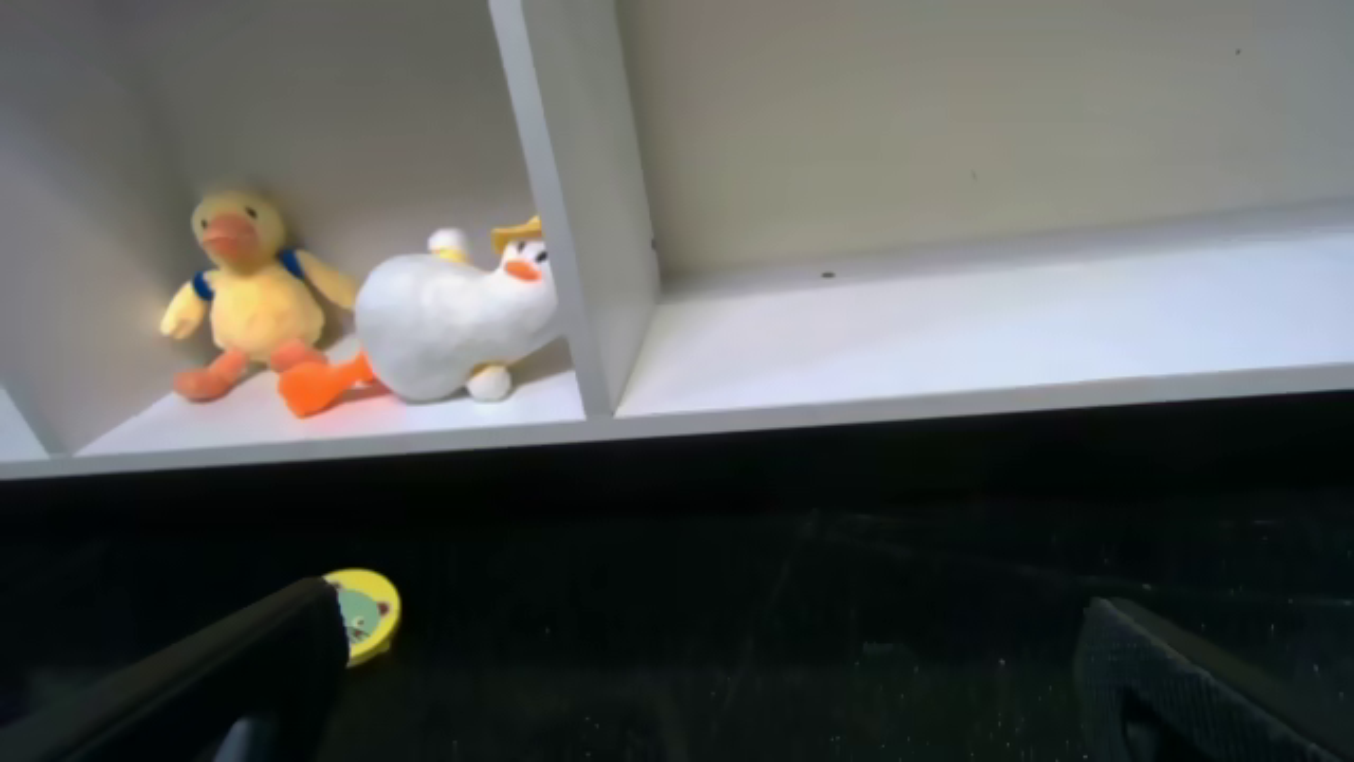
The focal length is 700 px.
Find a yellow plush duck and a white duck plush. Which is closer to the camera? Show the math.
Yellow plush duck: pixel (265, 307), depth ≈ 42.6 cm
White duck plush: pixel (453, 318), depth ≈ 34.3 cm
Compare the depths: 34.3 < 42.6
Answer: white duck plush
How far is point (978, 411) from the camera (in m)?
0.30
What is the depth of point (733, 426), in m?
0.32
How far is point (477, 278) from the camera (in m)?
0.35
